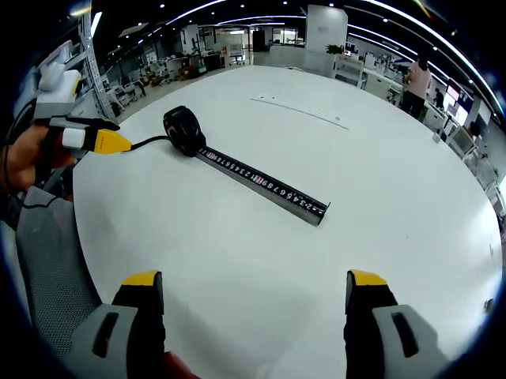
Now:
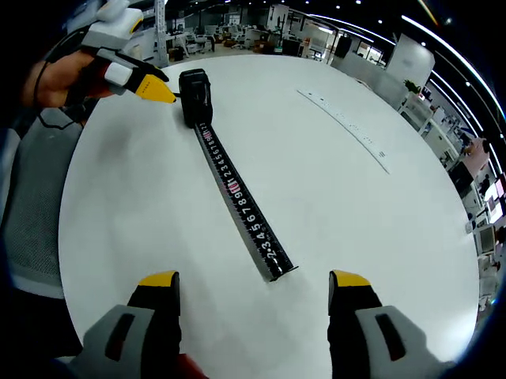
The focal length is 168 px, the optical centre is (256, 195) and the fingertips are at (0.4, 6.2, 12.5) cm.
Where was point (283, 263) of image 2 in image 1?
[319, 206]
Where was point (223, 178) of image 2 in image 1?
[246, 177]
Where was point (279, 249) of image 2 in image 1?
[313, 201]
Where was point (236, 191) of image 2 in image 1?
[262, 181]
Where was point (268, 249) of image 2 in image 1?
[305, 204]
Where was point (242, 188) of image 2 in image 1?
[265, 177]
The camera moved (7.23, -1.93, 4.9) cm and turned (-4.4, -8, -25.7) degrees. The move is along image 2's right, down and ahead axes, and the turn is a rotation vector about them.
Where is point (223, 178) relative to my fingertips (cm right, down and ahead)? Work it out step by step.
Match in image 1: (246, 177)
Lens distortion: small
Without the rotation = (246, 177) rotated by (4.4, 8, 25.7) degrees = (281, 167)
Disparity in x = 281 − 223 = 58 px
Pixels from centre = 281 − 256 = 25 px
Depth = (focal length × move right − pixels from centre × move ahead) / disparity = (168 × 7.23 − 25 × 4.9) / 58 = (1214.64 − 122.5) / 58 = 1092.14 / 58 = 18.8 cm
Right of the camera = (x − centre x) × depth / focal length = (223 − 256) × 18.8 / 168 = -3.7 cm
Down from the camera = (y − centre y) × depth / focal length = (178 − 195) × 18.8 / 168 = -1.9 cm
From the fingertips = (right, down, depth) − fingertips = (-3.7, -1.9, 18.8) − (0.4, 6.2, 12.5) = (-4.1, -8.1, 6.3) cm
If I closed now, would that point be between the fingertips? no
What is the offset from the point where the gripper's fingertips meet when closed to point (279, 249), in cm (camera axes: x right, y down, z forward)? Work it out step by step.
Match in image 1: (313, 201)
Lens distortion: small
Without the rotation = (313, 201) rotated by (4.4, 8, 25.7) degrees = (333, 219)
Disparity in x = 333 − 279 = 54 px
Pixels from centre = 333 − 256 = 77 px
Depth = (focal length × move right − pixels from centre × move ahead) / disparity = (168 × 7.23 − 77 × 4.9) / 54 = (1214.64 − 377.3) / 54 = 837.34 / 54 = 15.5 cm
Right of the camera ≈ 2.2 cm
Down from the camera ≈ 5.3 cm
From the fingertips = (right, down, depth) − fingertips = (2.2, 5.3, 15.5) − (0.4, 6.2, 12.5) = (1.8, -0.9, 3.0) cm
If I closed now, would that point be between the fingertips? no
